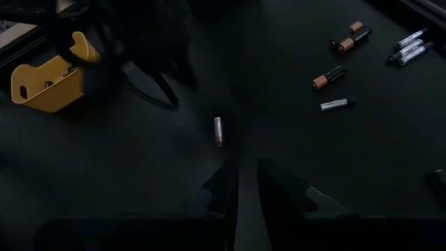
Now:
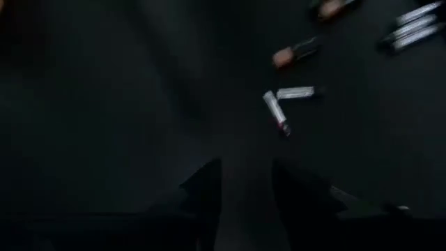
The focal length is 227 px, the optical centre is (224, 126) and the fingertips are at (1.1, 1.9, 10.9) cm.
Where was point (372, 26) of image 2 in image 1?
[380, 51]
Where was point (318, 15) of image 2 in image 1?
[338, 49]
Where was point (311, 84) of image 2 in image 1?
[344, 97]
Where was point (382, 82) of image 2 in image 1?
[398, 87]
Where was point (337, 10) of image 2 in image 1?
[351, 45]
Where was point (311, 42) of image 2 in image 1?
[337, 69]
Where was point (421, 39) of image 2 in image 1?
[418, 54]
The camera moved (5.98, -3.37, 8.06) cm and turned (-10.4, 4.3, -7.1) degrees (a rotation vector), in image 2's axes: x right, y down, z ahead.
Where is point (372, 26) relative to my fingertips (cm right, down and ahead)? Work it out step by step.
In image 1: (380, 51)
Lens distortion: small
With the camera's turn undone = (380, 51) rotated by (10.4, -4.3, 7.1) degrees = (377, 27)
Shift in x = 377 - 372 = 5 px, too small to triangulate
Depth by eye ≈ 22.5 cm
Right of the camera ≈ 14.9 cm
Down from the camera ≈ -10.0 cm
Offset = (right, down, depth) - fingertips = (14.9, -10.0, 22.5) - (1.1, 1.9, 10.9) = (13.8, -11.9, 11.6) cm
Between the fingers? no
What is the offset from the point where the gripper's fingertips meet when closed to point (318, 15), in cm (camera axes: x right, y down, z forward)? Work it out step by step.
In image 1: (338, 49)
Lens distortion: small, but the shift is too small to rely on once the turn is undone
Depth by eye ≈ 23.5 cm
Right of the camera ≈ 9.9 cm
Down from the camera ≈ -11.6 cm
Offset = (right, down, depth) - fingertips = (9.9, -11.6, 23.5) - (1.1, 1.9, 10.9) = (8.8, -13.5, 12.6) cm
Between the fingers? no
